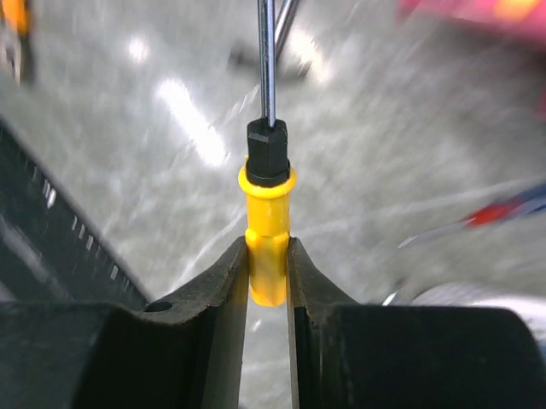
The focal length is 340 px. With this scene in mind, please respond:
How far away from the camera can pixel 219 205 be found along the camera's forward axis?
31.1 centimetres

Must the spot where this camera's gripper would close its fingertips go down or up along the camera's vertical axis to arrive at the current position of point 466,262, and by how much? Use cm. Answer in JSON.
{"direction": "down", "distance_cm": 3.4}

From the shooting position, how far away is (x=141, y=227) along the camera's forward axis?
32.5 centimetres

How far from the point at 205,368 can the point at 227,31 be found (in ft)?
0.941

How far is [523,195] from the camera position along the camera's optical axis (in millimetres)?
268

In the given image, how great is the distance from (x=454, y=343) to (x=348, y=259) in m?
0.280

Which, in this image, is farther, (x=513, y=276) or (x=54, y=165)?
(x=54, y=165)

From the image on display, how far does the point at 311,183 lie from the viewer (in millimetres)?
296

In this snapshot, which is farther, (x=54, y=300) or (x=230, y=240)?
(x=54, y=300)

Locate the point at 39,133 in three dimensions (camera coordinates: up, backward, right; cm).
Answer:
(6.7, -31.9, -23.1)

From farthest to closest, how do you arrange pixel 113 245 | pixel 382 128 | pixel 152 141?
pixel 113 245 > pixel 152 141 > pixel 382 128

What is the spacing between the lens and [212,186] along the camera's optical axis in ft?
1.009

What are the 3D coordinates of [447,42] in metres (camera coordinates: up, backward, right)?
(0.126, -0.260, 0.132)

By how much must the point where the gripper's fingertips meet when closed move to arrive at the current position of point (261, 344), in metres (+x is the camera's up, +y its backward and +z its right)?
(-0.002, 0.101, 0.003)

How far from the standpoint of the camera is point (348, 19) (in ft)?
0.872

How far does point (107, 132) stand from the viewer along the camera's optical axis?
310 mm

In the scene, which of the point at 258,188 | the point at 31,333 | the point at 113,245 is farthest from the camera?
the point at 113,245

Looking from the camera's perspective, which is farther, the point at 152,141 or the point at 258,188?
the point at 152,141

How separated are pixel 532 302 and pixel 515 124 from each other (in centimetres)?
15.4

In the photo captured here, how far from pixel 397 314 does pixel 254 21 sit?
29.2 cm

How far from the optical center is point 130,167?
0.314 meters

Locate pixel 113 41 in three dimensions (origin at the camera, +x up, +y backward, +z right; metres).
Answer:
(0.142, -0.293, -0.146)

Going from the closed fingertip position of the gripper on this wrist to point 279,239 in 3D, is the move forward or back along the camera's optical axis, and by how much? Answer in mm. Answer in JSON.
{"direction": "back", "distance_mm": 24}

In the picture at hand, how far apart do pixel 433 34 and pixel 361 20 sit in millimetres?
58

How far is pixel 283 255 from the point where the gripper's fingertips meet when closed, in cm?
2.2

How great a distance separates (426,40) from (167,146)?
23.5cm

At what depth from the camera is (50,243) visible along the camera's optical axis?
1.112 ft
